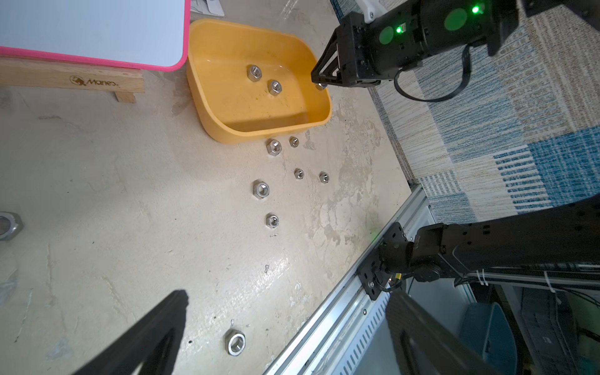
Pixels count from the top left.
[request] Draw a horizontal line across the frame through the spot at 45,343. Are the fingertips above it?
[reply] Yes.
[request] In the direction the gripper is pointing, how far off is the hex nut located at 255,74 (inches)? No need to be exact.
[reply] 14 in ahead.
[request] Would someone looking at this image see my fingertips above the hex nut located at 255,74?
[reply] No.
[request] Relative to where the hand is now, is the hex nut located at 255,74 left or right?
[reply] Left.
